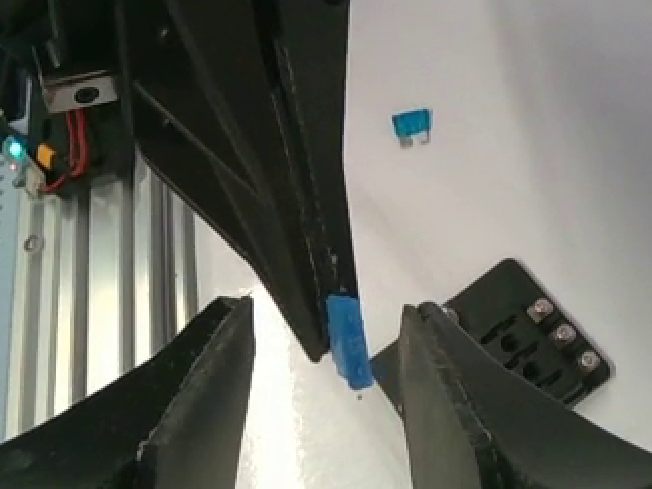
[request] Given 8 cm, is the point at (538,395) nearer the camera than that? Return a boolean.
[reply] False
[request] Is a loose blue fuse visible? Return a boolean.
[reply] True
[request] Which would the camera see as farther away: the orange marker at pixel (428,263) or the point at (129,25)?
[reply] Not found.
